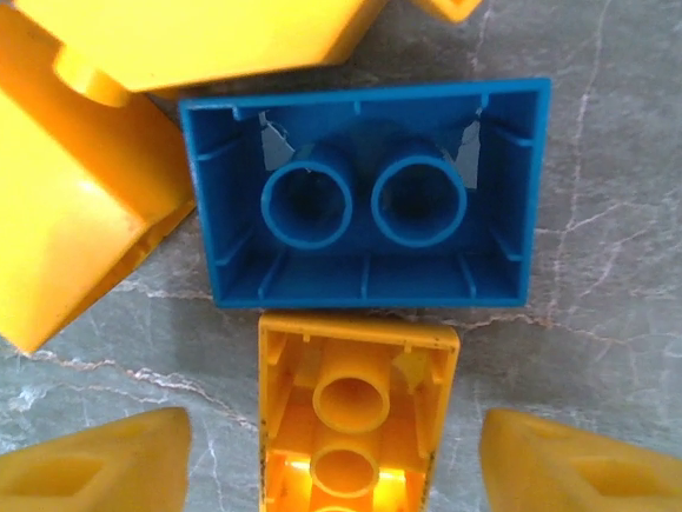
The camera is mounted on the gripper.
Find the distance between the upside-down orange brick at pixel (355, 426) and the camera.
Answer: 3.2 inches
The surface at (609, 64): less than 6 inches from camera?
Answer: yes
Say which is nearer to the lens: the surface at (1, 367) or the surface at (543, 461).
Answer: the surface at (543, 461)
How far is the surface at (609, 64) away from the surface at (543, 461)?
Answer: 2.5 inches
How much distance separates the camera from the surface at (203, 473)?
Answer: 4.7 inches
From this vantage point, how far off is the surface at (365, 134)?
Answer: 3.2 inches
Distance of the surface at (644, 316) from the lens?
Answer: 3.6 inches
